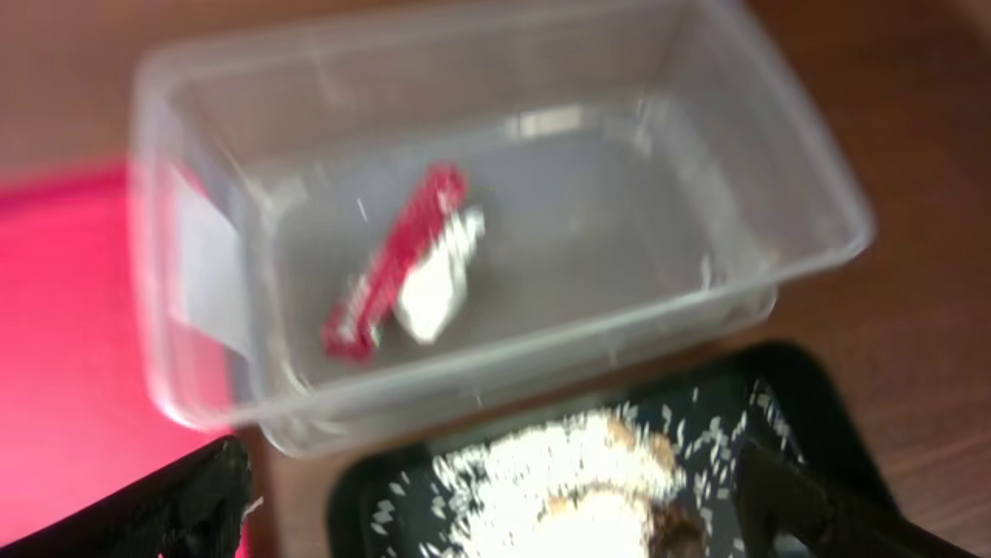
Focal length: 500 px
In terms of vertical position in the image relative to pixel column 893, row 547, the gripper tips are further up.
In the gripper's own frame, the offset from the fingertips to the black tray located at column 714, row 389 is 131 mm right, 112 mm down and 170 mm forward.
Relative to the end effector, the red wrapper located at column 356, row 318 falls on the left.
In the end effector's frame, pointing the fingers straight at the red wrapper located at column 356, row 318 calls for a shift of 70 mm left and 56 mm down.
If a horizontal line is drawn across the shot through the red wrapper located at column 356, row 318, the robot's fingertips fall below it.
